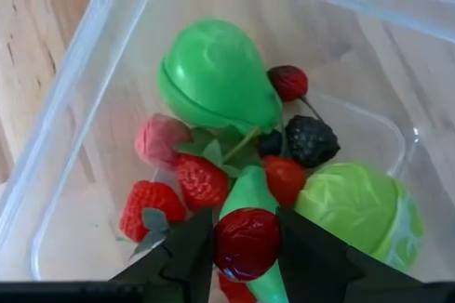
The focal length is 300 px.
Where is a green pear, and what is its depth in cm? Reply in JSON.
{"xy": [215, 75], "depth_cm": 12.0}
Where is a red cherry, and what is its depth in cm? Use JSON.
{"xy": [247, 243], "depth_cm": 9.0}
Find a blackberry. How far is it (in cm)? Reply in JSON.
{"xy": [311, 139], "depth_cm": 13.4}
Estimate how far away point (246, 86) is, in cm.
12.5
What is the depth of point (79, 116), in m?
0.184
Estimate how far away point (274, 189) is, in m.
0.125
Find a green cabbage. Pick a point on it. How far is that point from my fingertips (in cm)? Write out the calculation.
Where the fingertips would meet: pixel (249, 222), depth ≈ 11.0 cm
Green cabbage: pixel (355, 204), depth ≈ 11.4 cm
Forward = object depth - fingertip depth = 11.4 - 11.0 = 0.4 cm
Right of the fingertips ≈ 4.1 cm
Down from the fingertips ≈ -0.6 cm
Straight-line distance = √(forward² + right² + down²) = √(0.4² + 4.1² + (-0.6)²) = 4.2 cm
